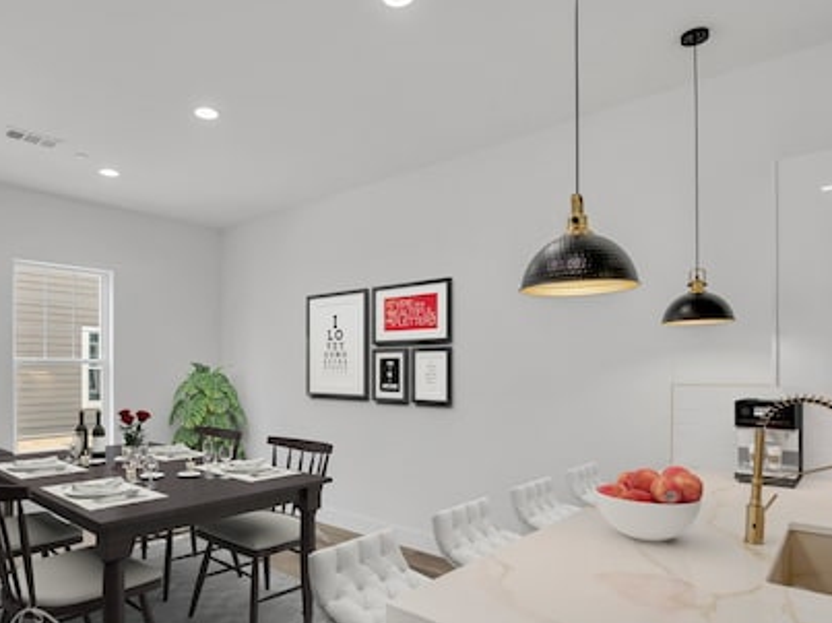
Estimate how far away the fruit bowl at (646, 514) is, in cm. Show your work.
Endpoints: (591, 498), (698, 513)
Physical size ≈ 30.1 cm
Apparent size = √((698 - 591)² + (513 - 498)²) = 108 px
Focal length ≈ 580 px
Depth = focal length × physical size / apparent size = 580 × 30.1 / 108 = 161.6 cm
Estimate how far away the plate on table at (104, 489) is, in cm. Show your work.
Endpoints: (64, 493), (133, 484)
Physical size ≈ 32.9 cm
Apparent size = √((133 - 64)² + (493 - 484)²) = 70 px
Depth = focal length × physical size / apparent size = 580 × 32.9 / 70 = 272.6 cm
